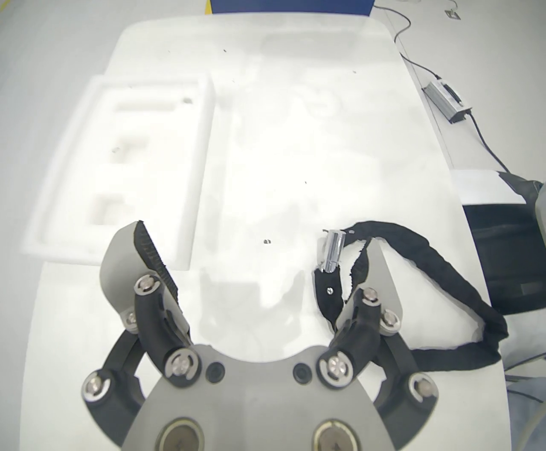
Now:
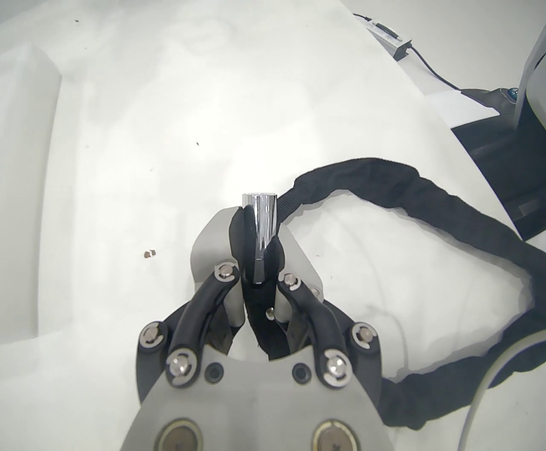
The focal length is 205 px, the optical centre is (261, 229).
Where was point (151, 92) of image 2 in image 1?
[279, 136]
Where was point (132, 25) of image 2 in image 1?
[270, 74]
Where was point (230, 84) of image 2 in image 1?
[331, 148]
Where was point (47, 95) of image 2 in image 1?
[208, 112]
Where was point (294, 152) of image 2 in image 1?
[362, 207]
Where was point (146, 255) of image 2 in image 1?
[264, 242]
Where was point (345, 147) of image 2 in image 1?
[393, 213]
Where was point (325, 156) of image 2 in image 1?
[380, 215]
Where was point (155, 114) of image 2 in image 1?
[280, 154]
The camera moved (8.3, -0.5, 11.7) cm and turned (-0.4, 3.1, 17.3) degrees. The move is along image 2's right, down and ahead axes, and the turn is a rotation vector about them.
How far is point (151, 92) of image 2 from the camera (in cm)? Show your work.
Match in image 1: (279, 136)
Lens distortion: too large to triangulate
Depth by eye: about 20.9 cm
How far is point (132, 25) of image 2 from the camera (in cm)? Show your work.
Match in image 1: (270, 74)
Lens distortion: too large to triangulate
Depth by eye: about 25.0 cm
